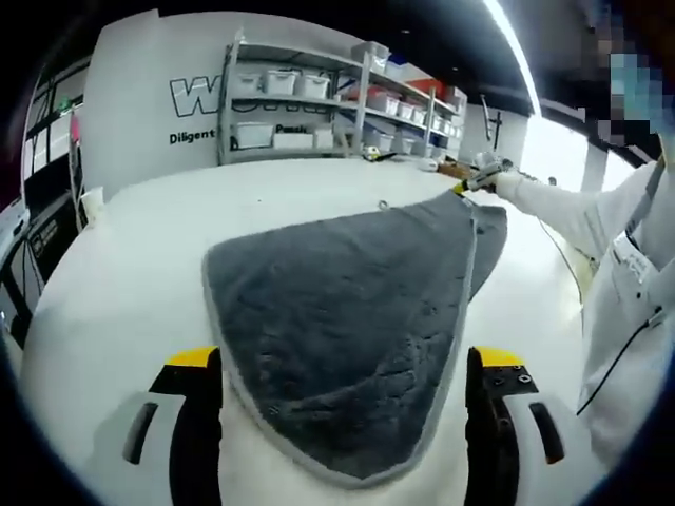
the towel at pixel (x=348, y=337) observed depth:
16.2 cm
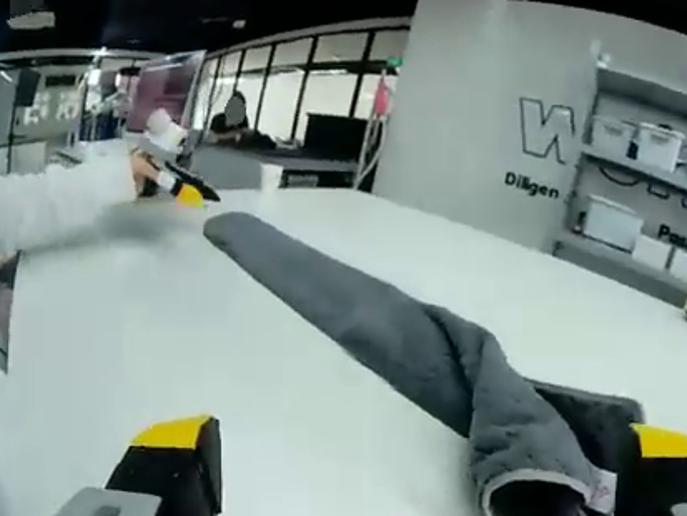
the spot at (x=285, y=458) observed depth:
21.4 cm
